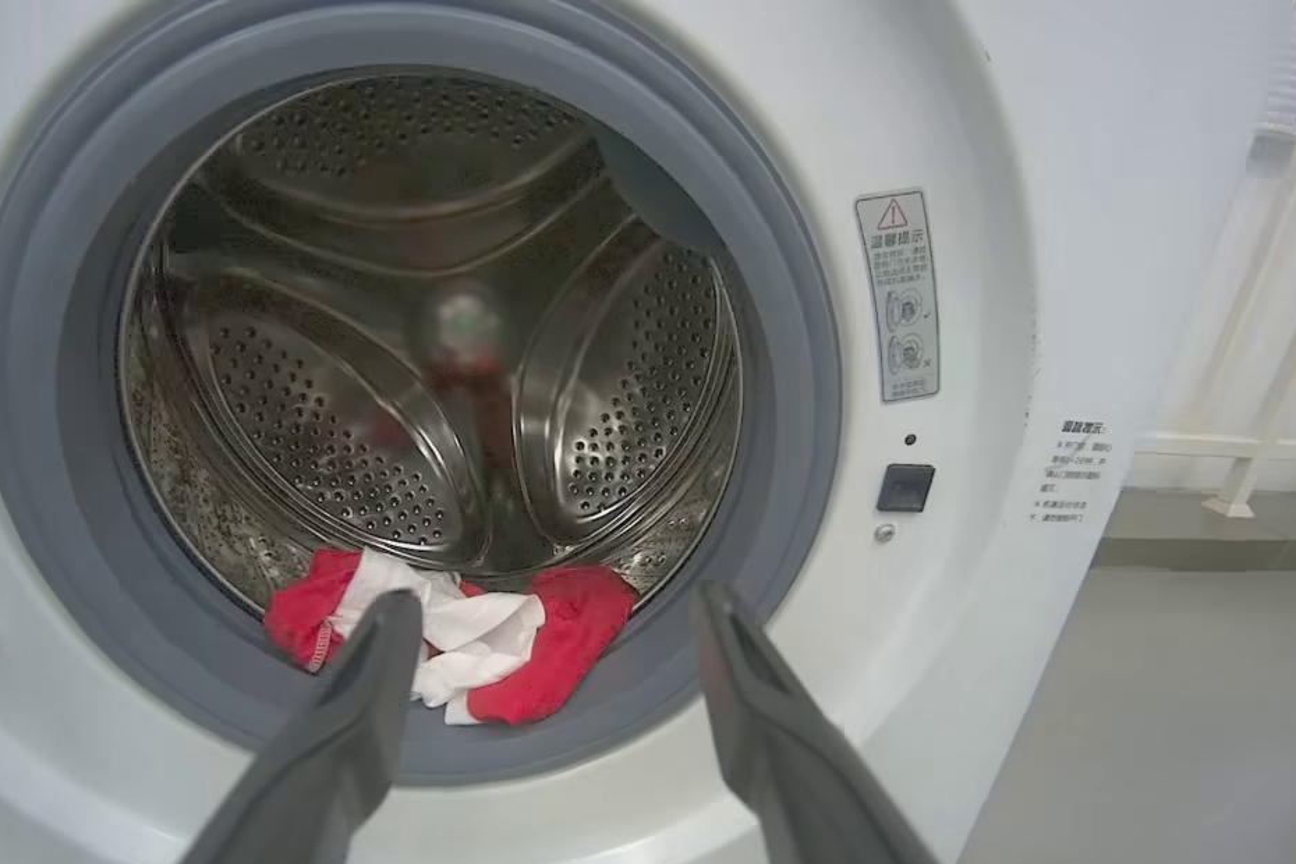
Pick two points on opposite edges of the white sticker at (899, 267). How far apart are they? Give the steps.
Real size ≈ 8.0 cm
Endpoints: (889, 192), (918, 398)
Size in the image = √((918 − 889)² + (398 − 192)²) = 208 px
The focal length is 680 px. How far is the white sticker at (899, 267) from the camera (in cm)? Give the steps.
Depth = focal length × real size / size in the image = 680 × 8.0 / 208 = 26.2 cm
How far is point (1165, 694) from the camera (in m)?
0.862
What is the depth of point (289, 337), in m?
0.566
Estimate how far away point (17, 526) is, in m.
0.243
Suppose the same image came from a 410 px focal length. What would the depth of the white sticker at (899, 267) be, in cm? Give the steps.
Depth = focal length × real size / size in the image = 410 × 8.0 / 208 = 15.8 cm
